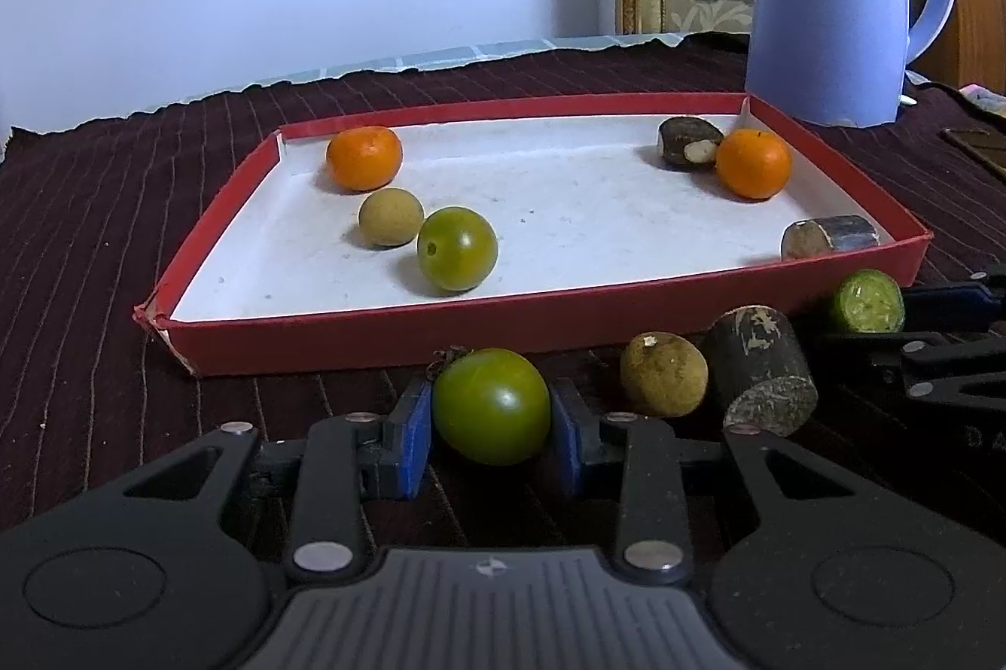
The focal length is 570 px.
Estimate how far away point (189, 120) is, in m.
0.495
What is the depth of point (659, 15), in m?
0.756
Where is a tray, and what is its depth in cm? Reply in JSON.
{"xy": [618, 245], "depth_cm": 25.7}
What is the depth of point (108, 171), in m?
0.404
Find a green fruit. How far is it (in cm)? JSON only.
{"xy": [489, 398], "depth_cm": 13.6}
